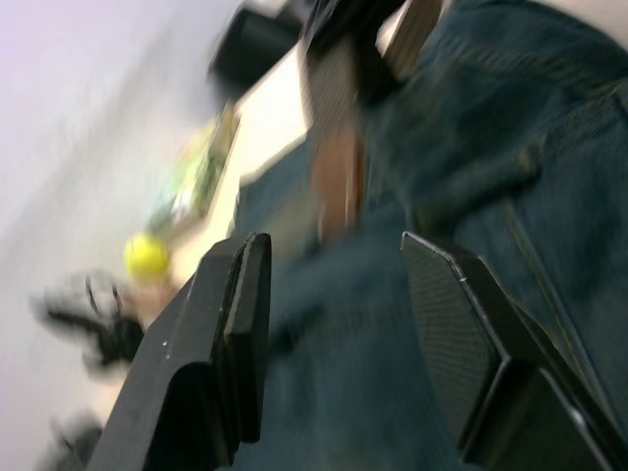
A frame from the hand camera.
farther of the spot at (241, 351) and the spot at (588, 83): the spot at (588, 83)
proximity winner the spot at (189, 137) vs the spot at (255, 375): the spot at (255, 375)
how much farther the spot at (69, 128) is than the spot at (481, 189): 20 in
